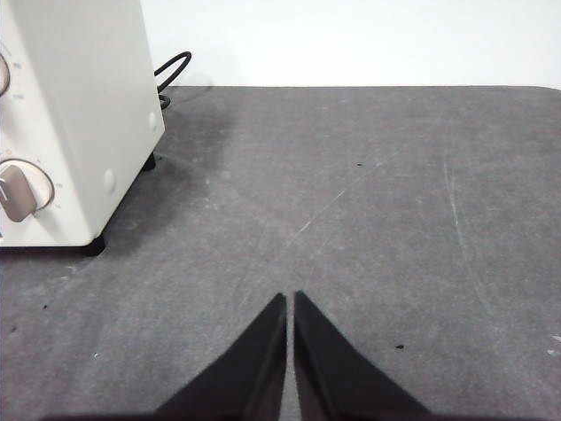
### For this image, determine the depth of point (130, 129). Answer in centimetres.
35.2

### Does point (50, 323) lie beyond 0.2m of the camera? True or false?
true

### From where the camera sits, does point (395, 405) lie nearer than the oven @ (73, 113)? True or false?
true

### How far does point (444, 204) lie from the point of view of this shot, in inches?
14.9

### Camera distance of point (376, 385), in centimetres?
7.3

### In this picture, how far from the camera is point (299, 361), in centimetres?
10.5

